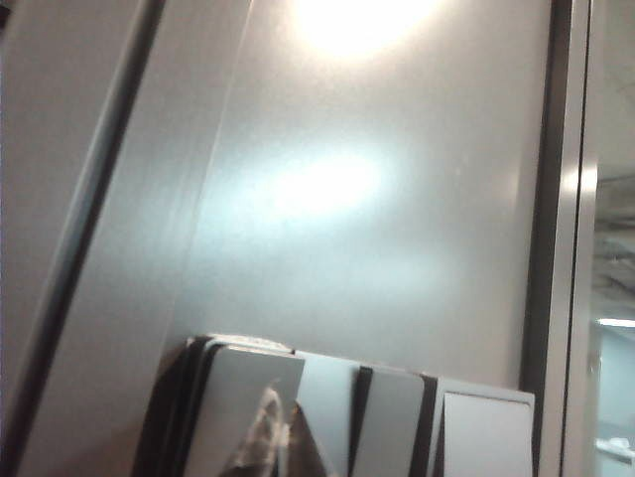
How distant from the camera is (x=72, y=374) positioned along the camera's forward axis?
96mm

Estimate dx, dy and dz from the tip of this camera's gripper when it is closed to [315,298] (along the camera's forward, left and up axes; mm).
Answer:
(74, -5, 16)

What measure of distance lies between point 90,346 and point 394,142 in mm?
152

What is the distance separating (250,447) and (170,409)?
43 mm

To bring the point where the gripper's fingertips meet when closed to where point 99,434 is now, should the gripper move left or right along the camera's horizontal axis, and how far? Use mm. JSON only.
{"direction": "left", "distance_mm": 40}

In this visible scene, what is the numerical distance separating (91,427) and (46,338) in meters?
0.02

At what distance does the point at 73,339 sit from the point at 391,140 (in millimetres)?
153

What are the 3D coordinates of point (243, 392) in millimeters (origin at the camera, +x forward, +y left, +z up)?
(112, 21, -38)

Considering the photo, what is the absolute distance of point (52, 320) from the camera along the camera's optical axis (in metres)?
0.10

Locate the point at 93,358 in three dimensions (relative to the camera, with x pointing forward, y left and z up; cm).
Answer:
(9.9, 5.1, -2.6)

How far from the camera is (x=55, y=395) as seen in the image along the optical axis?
0.09 meters

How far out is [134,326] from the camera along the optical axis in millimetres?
107

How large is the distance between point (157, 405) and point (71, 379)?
0.02m

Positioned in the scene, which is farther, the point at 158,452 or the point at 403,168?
the point at 403,168

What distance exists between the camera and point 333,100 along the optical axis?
184 mm

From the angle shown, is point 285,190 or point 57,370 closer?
point 57,370

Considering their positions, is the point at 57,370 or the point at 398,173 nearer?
the point at 57,370

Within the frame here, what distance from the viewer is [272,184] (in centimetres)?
16.0

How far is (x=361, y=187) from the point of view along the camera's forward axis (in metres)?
0.19

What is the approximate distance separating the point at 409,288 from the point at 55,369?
0.482 feet

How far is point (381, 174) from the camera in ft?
0.66

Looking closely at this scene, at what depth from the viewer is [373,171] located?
197mm

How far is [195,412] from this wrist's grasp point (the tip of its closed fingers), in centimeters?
2.4

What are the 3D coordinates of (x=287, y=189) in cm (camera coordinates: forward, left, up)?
(16.5, 1.4, 1.8)
